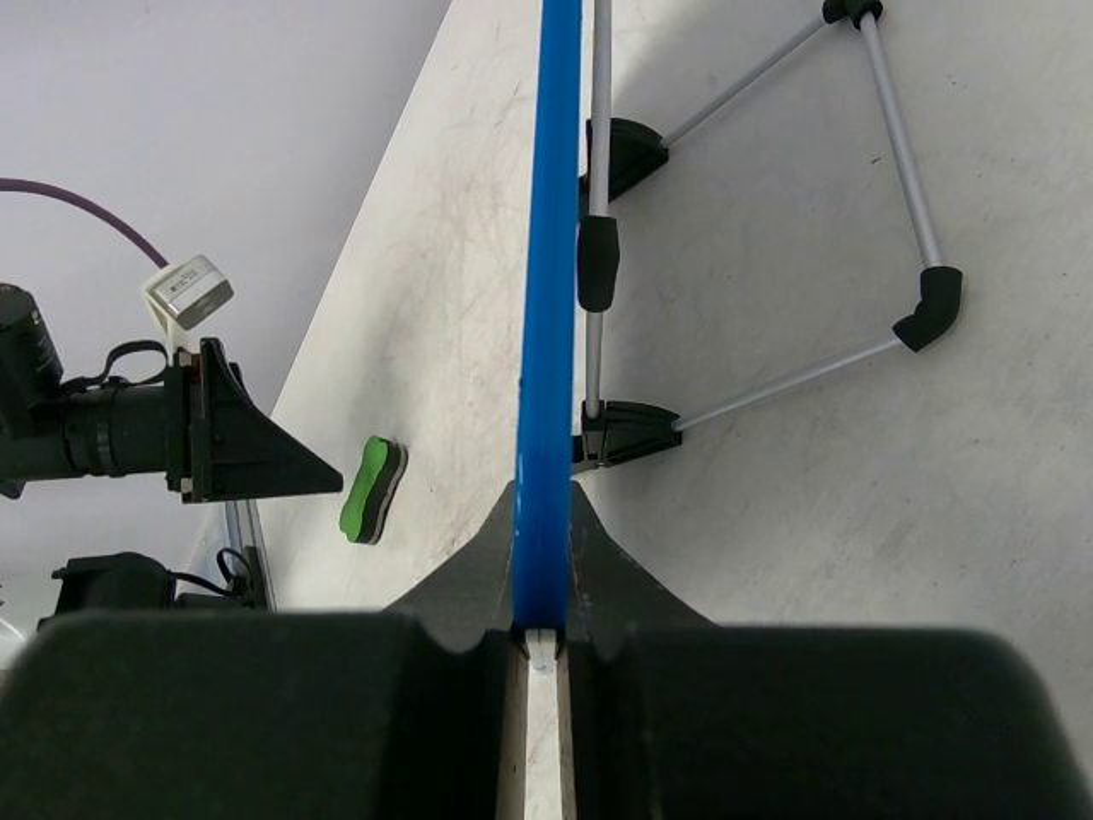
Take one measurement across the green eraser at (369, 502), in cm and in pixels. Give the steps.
Physical size ≈ 7.2 cm
Edges: (355, 542), (391, 441)
Size in the image = √((391 − 355)² + (542 − 441)²) = 107 px
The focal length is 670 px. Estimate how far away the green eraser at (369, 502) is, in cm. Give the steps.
Depth = focal length × physical size ÷ size in the image = 670 × 7.2 ÷ 107 = 45.1 cm
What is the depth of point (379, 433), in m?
0.510
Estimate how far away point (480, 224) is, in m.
0.471
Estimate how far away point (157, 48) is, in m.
0.628
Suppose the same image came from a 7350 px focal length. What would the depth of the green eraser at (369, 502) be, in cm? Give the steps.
Depth = focal length × physical size ÷ size in the image = 7350 × 7.2 ÷ 107 = 494.6 cm
